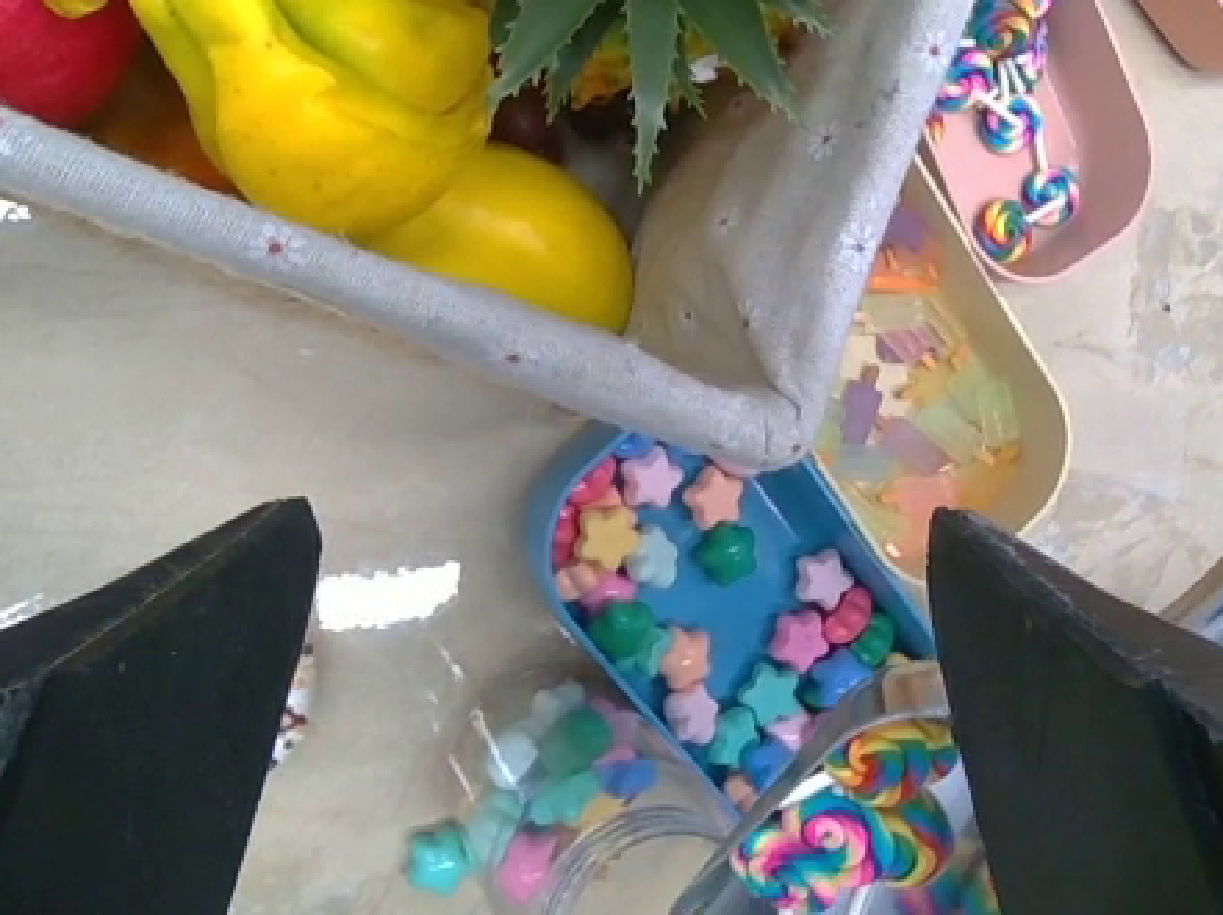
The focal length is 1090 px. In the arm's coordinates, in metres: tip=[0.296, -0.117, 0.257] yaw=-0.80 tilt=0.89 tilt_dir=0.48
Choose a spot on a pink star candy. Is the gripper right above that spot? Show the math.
Pink star candy: pixel (800, 647)
Going straight down, the gripper lands at: (404, 418)
Error right in the picture ≈ 0.147 m
Error up in the picture ≈ -0.090 m
Picture right, in the arm's axes = (cos(yaw), sin(yaw)) = (cos(-0.80), sin(-0.80)) = (0.697, -0.717)
Picture up, in the arm's axes = (-sin(yaw), cos(yaw)) = (0.717, 0.697)
Move = error right × picture right + error up × picture up = 0.147 × (0.697, -0.717) + (-0.090) × (0.717, 0.697) = (0.038, -0.168) m
Target = tip + move = (0.296, -0.117) + (0.038, -0.168) = (0.334, -0.285) m
Length of the move = √(0.038² + (-0.168)²) = 0.172 m
Lined up (within 0.02 m)? 0.172 ≥ 0.02, so no
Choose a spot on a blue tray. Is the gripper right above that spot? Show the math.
Blue tray: pixel (791, 511)
Going straight down, the gripper lands at: (404, 418)
Error right in the picture ≈ 0.147 m
Error up in the picture ≈ -0.038 m
Picture right, in the arm's axes = (cos(yaw), sin(yaw)) = (cos(-0.80), sin(-0.80)) = (0.697, -0.717)
Picture up, in the arm's axes = (-sin(yaw), cos(yaw)) = (0.717, 0.697)
Move = error right × picture right + error up × picture up = 0.147 × (0.697, -0.717) + (-0.038) × (0.717, 0.697) = (0.075, -0.132) m
Target = tip + move = (0.296, -0.117) + (0.075, -0.132) = (0.371, -0.249) m
Length of the move = √(0.075² + (-0.132)²) = 0.152 m
Lined up (within 0.02 m)? 0.152 ≥ 0.02, so no
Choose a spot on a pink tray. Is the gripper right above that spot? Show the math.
Pink tray: pixel (1088, 101)
Going straight down, the gripper lands at: (404, 418)
Error right in the picture ≈ 0.275 m
Error up in the picture ≈ 0.129 m
Picture right, in the arm's axes = (cos(yaw), sin(yaw)) = (cos(-0.80), sin(-0.80)) = (0.697, -0.717)
Picture up, in the arm's axes = (-sin(yaw), cos(yaw)) = (0.717, 0.697)
Move = error right × picture right + error up × picture up = 0.275 × (0.697, -0.717) + 0.129 × (0.717, 0.697) = (0.284, -0.107) m
Target = tip + move = (0.296, -0.117) + (0.284, -0.107) = (0.580, -0.224) m
Length of the move = √(0.284² + (-0.107)²) = 0.303 m
Lined up (within 0.02 m)? 0.303 ≥ 0.02, so no
